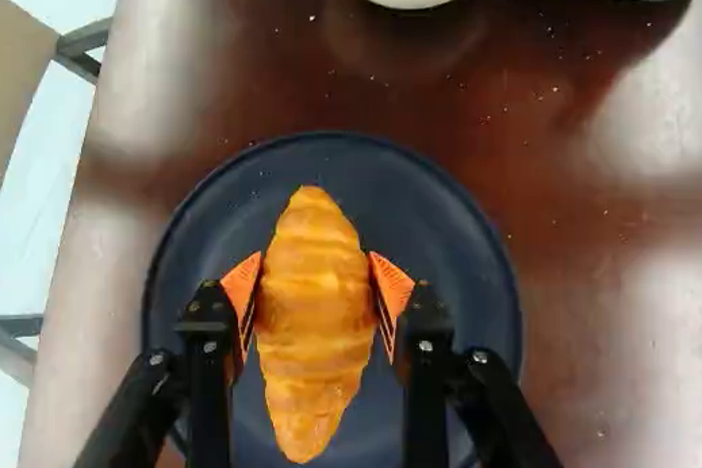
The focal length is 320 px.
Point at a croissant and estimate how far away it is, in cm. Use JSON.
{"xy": [311, 345], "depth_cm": 15.8}
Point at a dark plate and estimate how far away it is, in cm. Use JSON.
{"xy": [413, 194], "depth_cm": 23.4}
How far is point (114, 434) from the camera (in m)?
0.09
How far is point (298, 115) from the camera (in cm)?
26.6
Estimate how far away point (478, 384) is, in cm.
11.2
